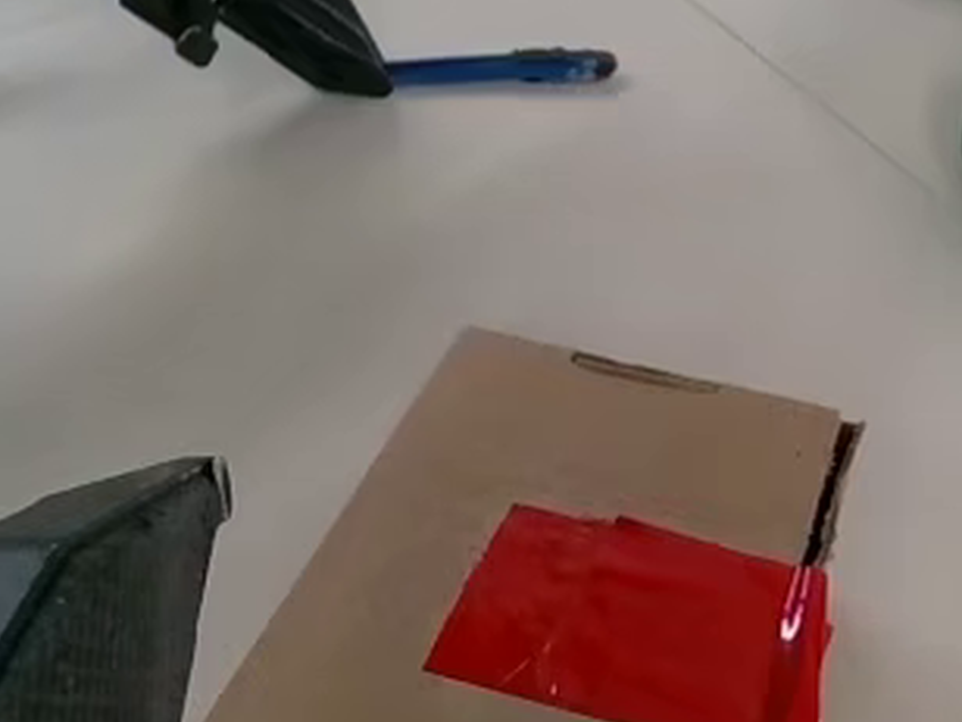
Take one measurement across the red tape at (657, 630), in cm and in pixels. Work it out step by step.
True size ≈ 6.8 cm
Endpoints: (480, 566), (824, 691)
Apparent size = √((824 - 480)² + (691 - 566)²) = 366 px
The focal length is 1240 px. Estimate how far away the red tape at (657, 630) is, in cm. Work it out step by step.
Distance from the camera = focal length × true size / apparent size = 1240 × 6.8 / 366 = 23.0 cm
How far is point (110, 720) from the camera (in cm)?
7.8
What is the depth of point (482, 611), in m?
0.230
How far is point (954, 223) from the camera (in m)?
0.445
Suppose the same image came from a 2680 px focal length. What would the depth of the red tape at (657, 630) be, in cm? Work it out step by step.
Distance from the camera = focal length × true size / apparent size = 2680 × 6.8 / 366 = 49.8 cm
